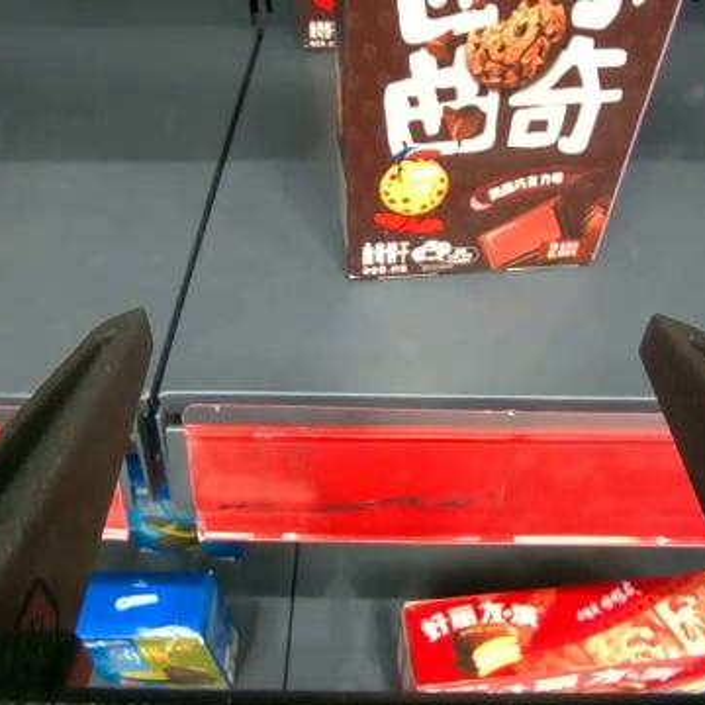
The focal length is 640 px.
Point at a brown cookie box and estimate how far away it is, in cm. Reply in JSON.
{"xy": [496, 87], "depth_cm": 18.4}
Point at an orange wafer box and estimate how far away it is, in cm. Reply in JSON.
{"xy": [629, 635], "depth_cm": 44.6}
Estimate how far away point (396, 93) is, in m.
0.184
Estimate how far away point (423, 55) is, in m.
0.176
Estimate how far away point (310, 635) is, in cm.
55.9
